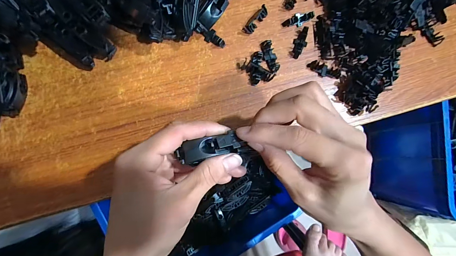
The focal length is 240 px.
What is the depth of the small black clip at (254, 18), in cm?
25.5
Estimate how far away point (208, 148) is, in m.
0.17
